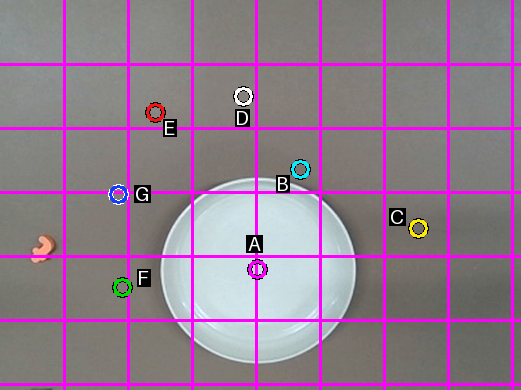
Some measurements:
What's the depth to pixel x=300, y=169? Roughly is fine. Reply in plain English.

Pixel x=300, y=169 appears at a camera distance of 52 centimetres.

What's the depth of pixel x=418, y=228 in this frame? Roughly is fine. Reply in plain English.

The estimated depth of pixel x=418, y=228 from the camera is 53 centimetres.

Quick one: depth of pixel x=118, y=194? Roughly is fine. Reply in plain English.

Looking through the camera, pixel x=118, y=194 is about 52 centimetres away.

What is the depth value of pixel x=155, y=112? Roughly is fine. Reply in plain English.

From where the picture was taken, pixel x=155, y=112 is about 51 centimetres away.

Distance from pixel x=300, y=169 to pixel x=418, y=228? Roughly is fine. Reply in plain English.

The real-world distance between pixel x=418, y=228 and pixel x=300, y=169 is approximately 14 centimetres.

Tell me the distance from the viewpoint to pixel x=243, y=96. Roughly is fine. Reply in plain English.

Judging by eye, pixel x=243, y=96 is 51 centimetres from the camera.

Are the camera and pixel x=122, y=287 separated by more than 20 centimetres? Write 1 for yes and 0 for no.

1

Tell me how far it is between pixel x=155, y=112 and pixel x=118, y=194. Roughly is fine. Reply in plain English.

The direct distance between pixel x=155, y=112 and pixel x=118, y=194 works out to 9 centimetres.

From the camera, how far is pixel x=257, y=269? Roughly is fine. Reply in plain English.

Pixel x=257, y=269 sits 53 centimetres from the camera.

